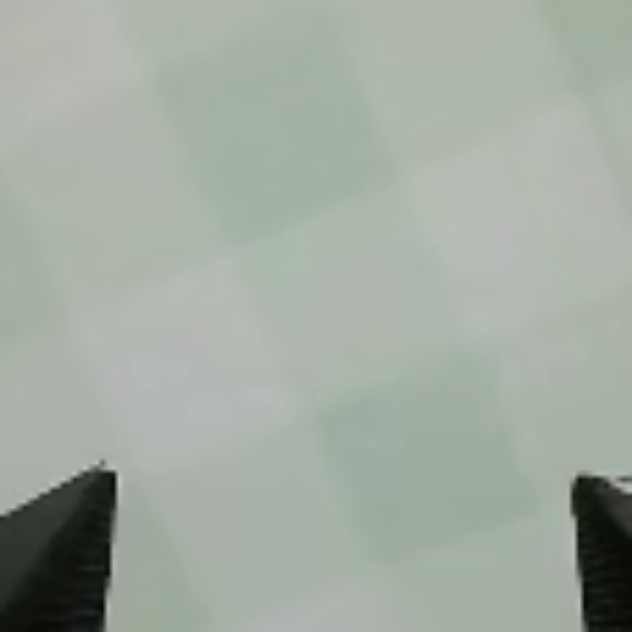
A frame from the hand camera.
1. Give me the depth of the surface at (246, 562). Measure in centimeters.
29.3
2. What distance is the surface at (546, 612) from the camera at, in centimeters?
28.7
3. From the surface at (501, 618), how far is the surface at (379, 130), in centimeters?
10.9
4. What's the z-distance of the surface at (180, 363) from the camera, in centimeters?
28.5
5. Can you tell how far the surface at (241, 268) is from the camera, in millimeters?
278
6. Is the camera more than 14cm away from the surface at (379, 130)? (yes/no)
Yes
